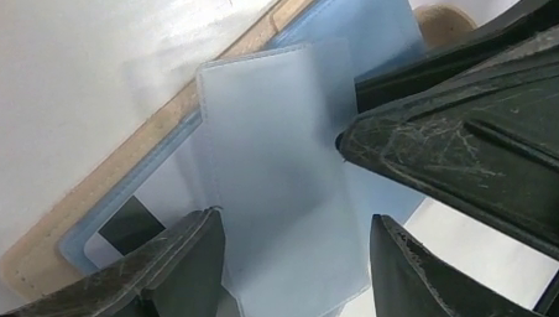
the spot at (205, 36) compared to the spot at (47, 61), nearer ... the spot at (47, 61)
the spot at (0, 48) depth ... 12.2cm
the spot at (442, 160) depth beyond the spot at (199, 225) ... 2.1cm
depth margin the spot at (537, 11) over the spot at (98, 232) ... 3.5cm
